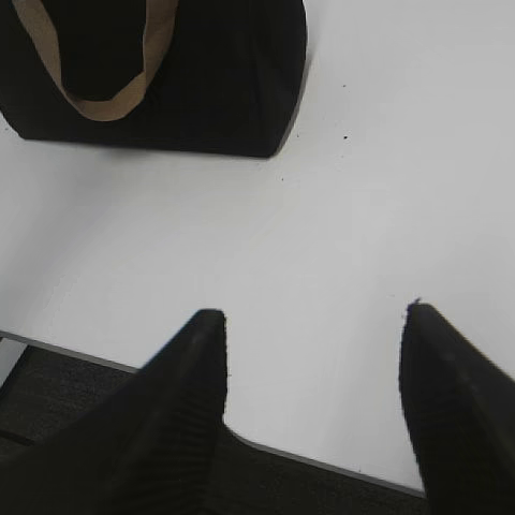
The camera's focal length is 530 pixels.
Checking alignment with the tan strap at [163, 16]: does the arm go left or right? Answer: Going by the photo, left.
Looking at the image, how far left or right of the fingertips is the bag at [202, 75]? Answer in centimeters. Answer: Looks like 8.3 cm left.
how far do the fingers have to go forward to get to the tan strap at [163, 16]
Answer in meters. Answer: 0.319 m.
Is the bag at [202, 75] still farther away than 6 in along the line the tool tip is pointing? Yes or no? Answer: yes
